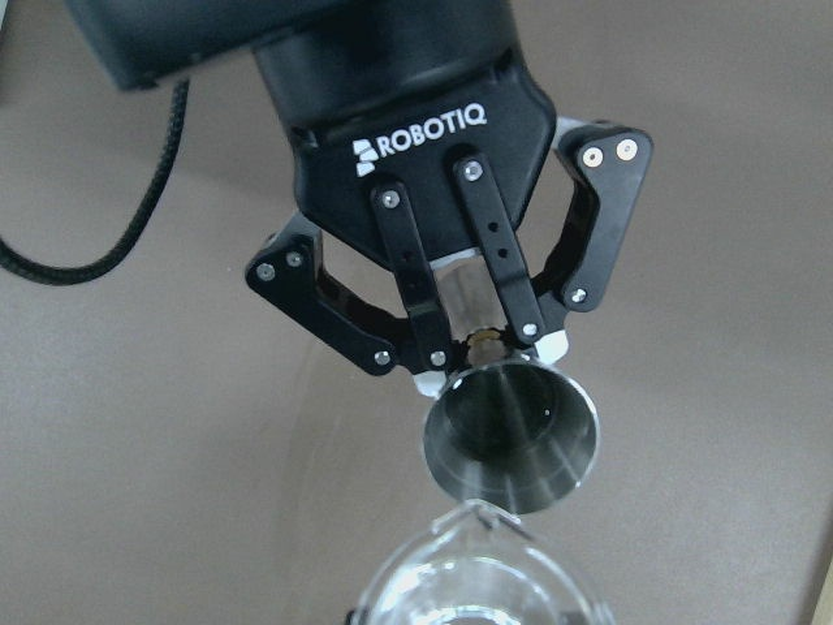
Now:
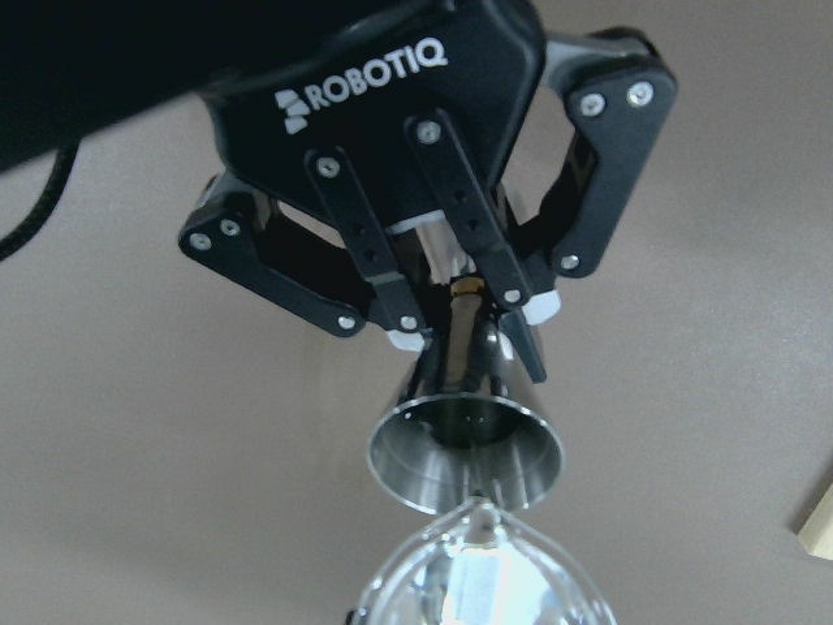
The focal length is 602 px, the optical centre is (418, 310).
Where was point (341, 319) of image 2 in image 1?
[377, 356]
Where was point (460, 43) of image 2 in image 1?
[496, 108]
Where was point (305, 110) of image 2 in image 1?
[374, 156]
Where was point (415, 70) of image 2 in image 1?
[463, 127]
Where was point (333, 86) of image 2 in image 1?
[399, 138]
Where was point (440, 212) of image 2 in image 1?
[474, 250]
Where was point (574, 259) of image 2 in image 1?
[582, 293]
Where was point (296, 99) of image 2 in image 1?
[368, 147]
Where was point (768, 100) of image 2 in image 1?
[700, 243]
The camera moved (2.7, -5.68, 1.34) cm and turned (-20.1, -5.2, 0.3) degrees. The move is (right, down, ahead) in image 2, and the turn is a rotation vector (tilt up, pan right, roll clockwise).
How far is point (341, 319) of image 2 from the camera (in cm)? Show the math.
Same point in image 1: (377, 356)
Lens distortion: small
Corrected for the turn = (377, 356) rotated by (20.1, 5.2, -0.3) degrees = (431, 140)
Shift in y = 140 − 319 = -179 px
Pixels from centre = 140 − 310 = -170 px
Depth = (focal length × move down − pixels from centre × move ahead) / shift = (602 × (-5.68) − (-170) × 1.34) / (-179) = (-3419.36 − (-227.8)) / (-179) = -3191.56 / (-179) = 17.8 cm
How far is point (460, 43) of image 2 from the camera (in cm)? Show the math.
Same point in image 1: (496, 108)
Lens distortion: small
Corrected for the turn = (496, 108) rotated by (20.1, 5.2, -0.3) degrees = (574, -179)
Shift in y = -179 − 43 = -222 px
Pixels from centre = -179 − 310 = -489 px
Depth = (focal length × move down − pixels from centre × move ahead) / shift = (602 × (-5.68) − (-489) × 1.34) / (-222) = (-3419.36 − (-655.26)) / (-222) = -2764.1 / (-222) = 12.5 cm
